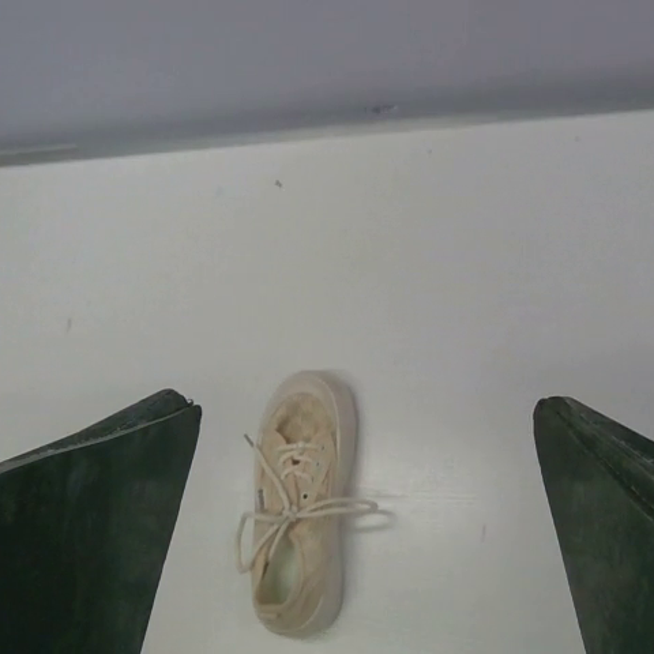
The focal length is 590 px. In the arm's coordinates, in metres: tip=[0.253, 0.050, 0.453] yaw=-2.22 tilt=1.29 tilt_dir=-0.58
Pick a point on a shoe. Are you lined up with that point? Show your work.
Shoe: pixel (303, 448)
Going straight down, the gripper lands at: (473, 528)
Gap right in the image ≈ -0.153 m
Gap up in the image ≈ 0.070 m
Image right, in the arm's axes = (cos(yaw), sin(yaw)) = (cos(-2.22), sin(-2.22)) = (-0.605, -0.797)
Image up, in the arm's axes = (-sin(yaw), cos(yaw)) = (0.797, -0.605)
Move = gap right · image right + gap up · image up = -0.153 · (-0.605, -0.797) + 0.070 · (0.797, -0.605) = (0.148, 0.080) m
Goal = tip + move = (0.253, 0.050) + (0.148, 0.080) = (0.401, 0.130) m
Length of the move = √(0.148² + 0.080²) = 0.168 m
Lined up (within 0.02 m)? 0.168 ≥ 0.02, so no
